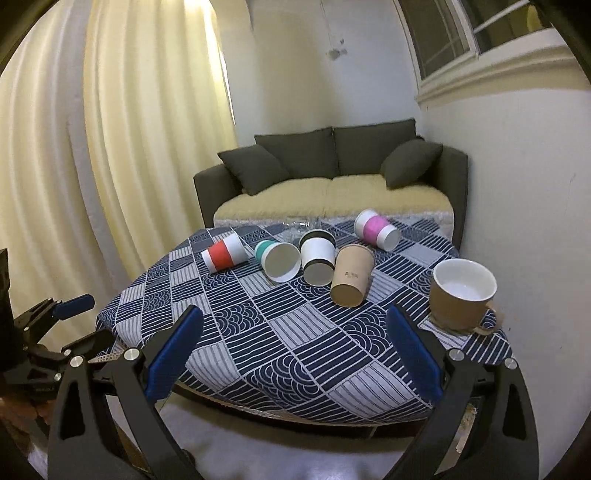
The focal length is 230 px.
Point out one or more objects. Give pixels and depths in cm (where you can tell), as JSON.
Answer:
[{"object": "plain brown cup", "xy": [352, 276], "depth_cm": 31.7}, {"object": "teal-banded cup", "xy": [277, 256], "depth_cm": 40.8}, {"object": "brown mug", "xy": [461, 294]}, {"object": "black-banded cup", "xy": [317, 256], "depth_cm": 38.0}, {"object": "pink-banded cup", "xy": [376, 230], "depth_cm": 45.1}, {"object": "red-banded cup", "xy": [223, 253], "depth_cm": 46.9}]

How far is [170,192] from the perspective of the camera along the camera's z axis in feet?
3.749

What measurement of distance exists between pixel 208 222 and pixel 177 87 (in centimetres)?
94.6

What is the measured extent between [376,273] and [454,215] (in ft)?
2.349

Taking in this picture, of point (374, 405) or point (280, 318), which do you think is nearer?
point (374, 405)

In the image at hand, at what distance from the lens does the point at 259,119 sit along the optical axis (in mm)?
1515

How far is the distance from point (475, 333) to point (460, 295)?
6.1 centimetres

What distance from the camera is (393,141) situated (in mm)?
1142

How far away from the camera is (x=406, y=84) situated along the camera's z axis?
1.099m

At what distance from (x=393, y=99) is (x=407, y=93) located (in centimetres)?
11.7

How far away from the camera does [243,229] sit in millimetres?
709

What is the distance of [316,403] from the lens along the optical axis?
0.220 metres

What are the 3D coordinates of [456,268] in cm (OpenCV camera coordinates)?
(23.7, 3.4, 26.3)

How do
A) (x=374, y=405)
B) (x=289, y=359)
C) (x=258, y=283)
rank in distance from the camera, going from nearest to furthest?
(x=374, y=405) → (x=289, y=359) → (x=258, y=283)

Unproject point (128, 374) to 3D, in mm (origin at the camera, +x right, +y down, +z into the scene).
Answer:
(-58, 46, 54)

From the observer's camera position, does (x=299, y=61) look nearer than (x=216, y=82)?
Yes

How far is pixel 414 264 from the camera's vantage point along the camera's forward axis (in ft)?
1.296

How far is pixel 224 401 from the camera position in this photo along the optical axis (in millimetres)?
286
